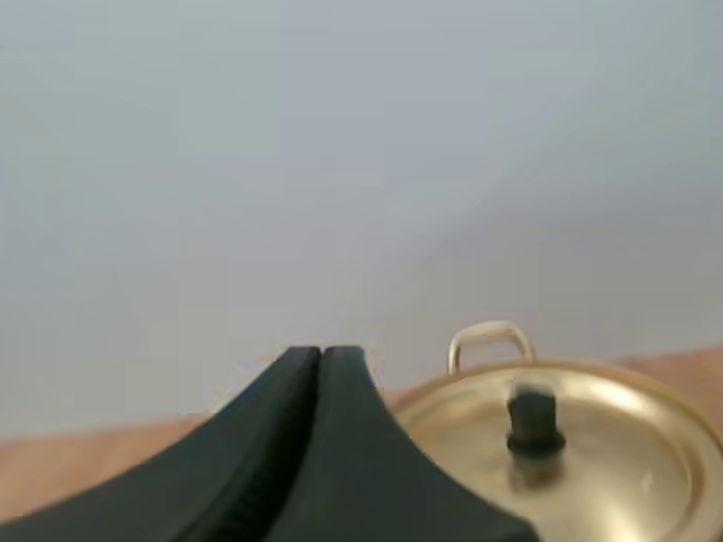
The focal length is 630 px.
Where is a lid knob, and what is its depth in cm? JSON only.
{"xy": [533, 421], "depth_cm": 28.5}
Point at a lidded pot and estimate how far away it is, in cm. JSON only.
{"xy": [628, 491], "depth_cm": 26.5}
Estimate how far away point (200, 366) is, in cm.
50.4
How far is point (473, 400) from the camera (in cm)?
35.0
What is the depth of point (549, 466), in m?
0.281
